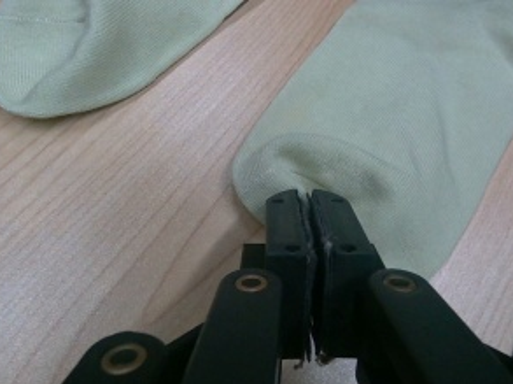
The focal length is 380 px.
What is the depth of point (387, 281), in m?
0.072
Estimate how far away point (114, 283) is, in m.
0.103
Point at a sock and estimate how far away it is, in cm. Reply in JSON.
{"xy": [384, 128], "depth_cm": 11.1}
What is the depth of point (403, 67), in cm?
14.0
